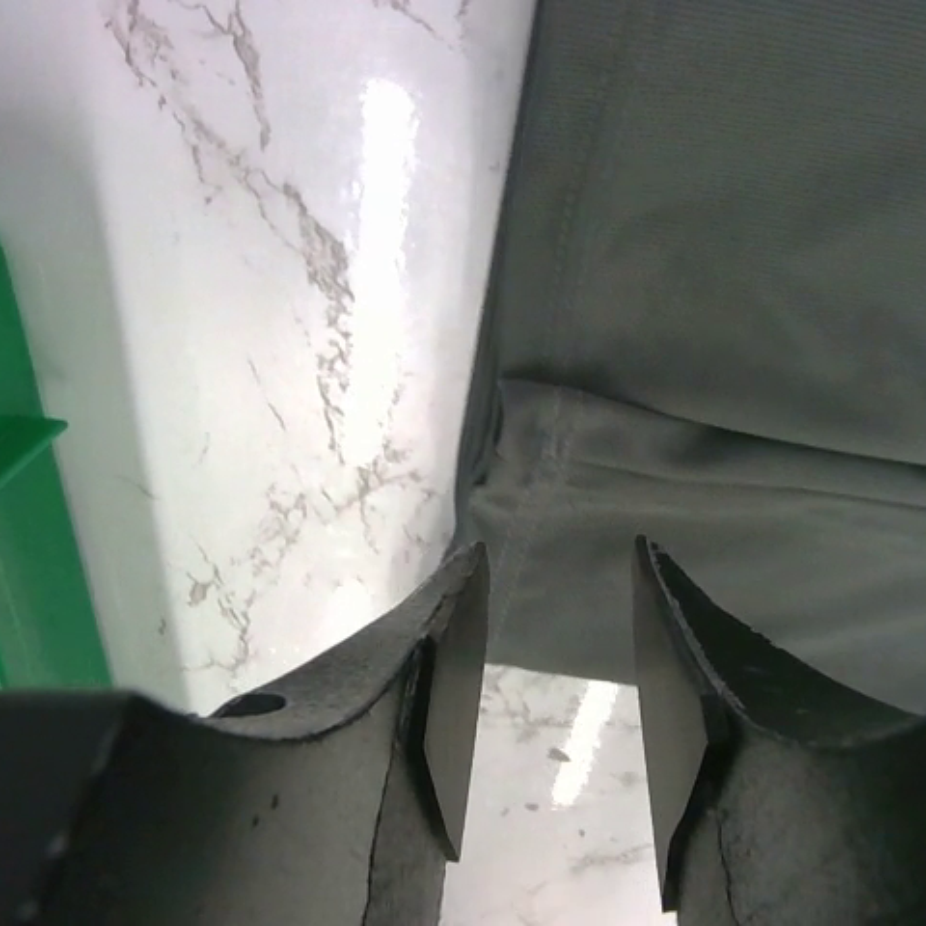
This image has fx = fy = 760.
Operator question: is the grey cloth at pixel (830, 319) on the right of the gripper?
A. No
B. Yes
B
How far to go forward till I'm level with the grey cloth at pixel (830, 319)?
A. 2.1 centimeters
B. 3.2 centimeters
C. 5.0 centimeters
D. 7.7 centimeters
D
